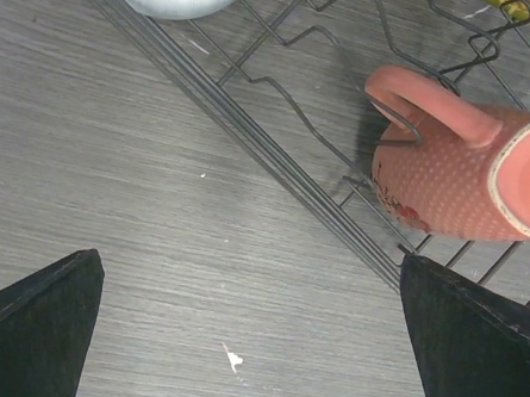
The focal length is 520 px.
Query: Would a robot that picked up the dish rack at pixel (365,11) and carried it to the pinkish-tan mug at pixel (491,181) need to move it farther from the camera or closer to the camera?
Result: Closer.
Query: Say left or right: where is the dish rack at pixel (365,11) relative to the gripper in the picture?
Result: Right.
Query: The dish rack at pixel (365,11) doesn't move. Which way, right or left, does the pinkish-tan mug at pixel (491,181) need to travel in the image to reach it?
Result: Left.
